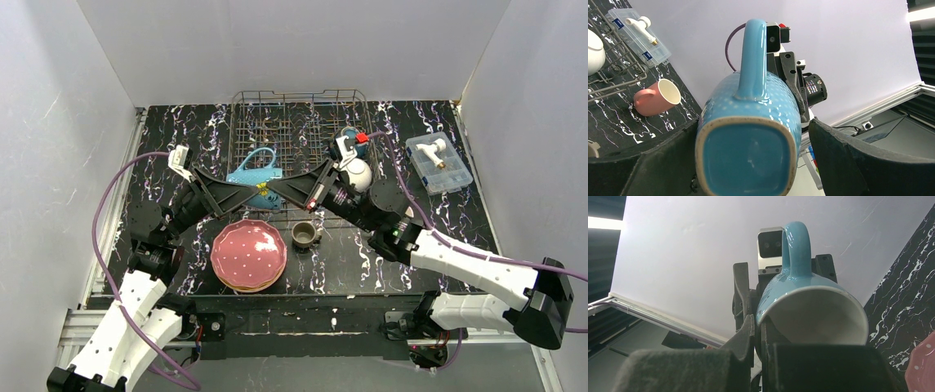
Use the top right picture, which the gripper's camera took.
The pink mug at (655, 98): how wide?
=> 78 mm.
